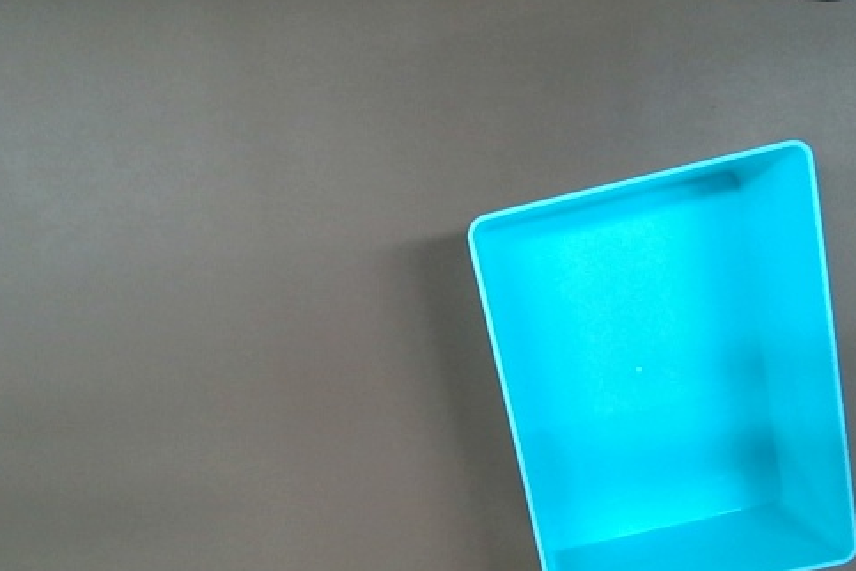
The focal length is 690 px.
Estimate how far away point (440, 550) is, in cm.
63.2
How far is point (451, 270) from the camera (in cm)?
57.9
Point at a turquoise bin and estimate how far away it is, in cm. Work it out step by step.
Position in the image: (660, 302)
Endpoints: (509, 418), (834, 348)
Apparent span = √((834 - 509)² + (418 - 348)²) = 332 px
Actual span ≈ 25.6 cm
Depth = focal length · actual span / apparent span = 690 · 25.6 / 332 = 53.2 cm
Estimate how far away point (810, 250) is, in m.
0.489
